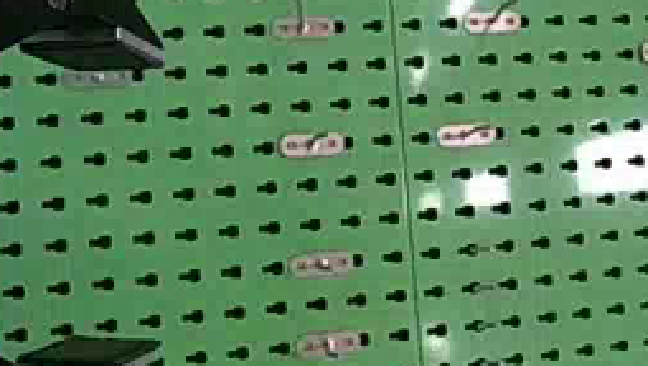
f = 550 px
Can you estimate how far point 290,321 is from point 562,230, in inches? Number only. 16.6
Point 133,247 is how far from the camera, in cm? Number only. 77.8
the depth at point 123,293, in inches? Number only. 30.5
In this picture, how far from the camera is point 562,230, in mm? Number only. 784
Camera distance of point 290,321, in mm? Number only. 773
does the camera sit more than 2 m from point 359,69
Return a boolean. false
